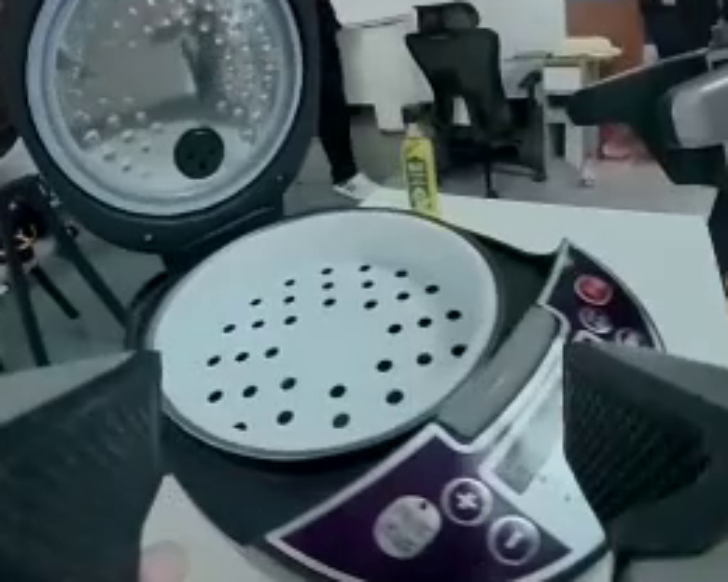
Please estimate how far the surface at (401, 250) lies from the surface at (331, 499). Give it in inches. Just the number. 9.4
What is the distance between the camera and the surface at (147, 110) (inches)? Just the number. 11.2
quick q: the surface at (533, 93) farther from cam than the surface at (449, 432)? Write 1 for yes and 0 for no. 1
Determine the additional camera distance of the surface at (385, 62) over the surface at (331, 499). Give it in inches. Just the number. 89.2
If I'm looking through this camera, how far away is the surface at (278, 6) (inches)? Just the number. 11.7
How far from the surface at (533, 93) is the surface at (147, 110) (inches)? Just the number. 90.4
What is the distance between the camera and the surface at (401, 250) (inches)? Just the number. 14.2
